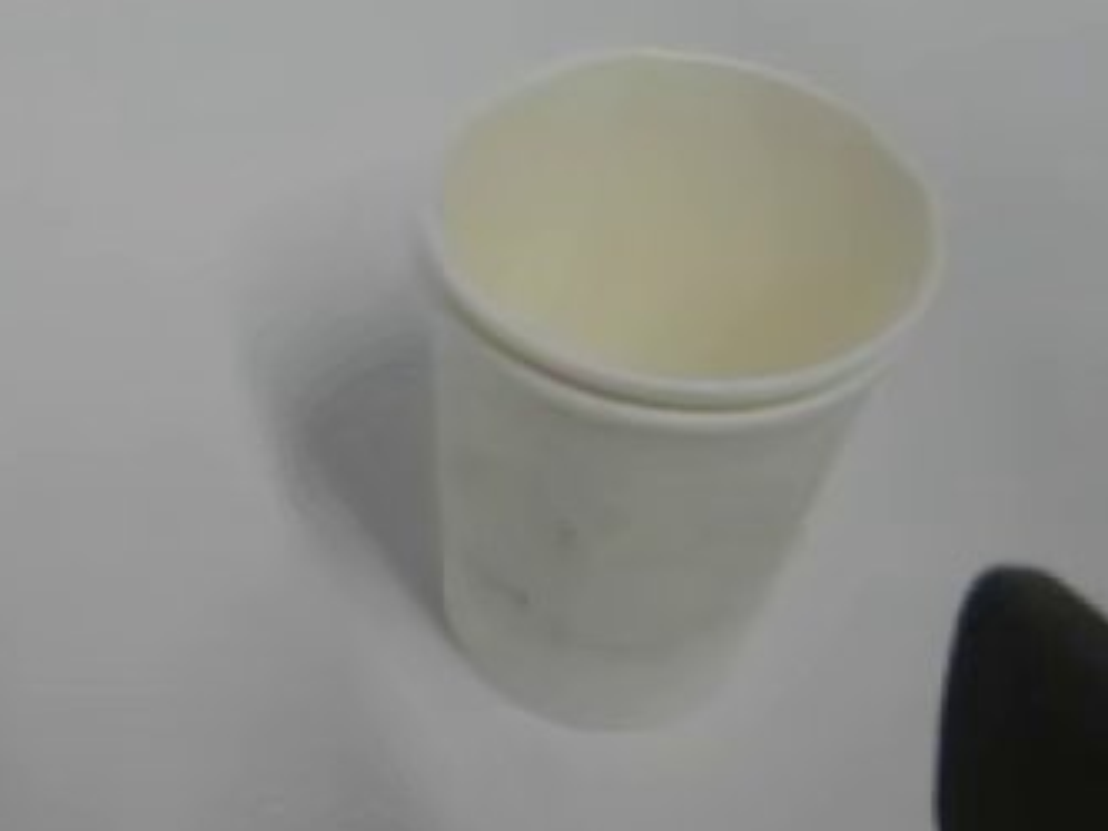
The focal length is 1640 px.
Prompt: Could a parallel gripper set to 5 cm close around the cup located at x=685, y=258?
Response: No

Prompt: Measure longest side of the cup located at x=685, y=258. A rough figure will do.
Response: 10 cm

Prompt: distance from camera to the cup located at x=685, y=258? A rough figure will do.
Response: 25 cm

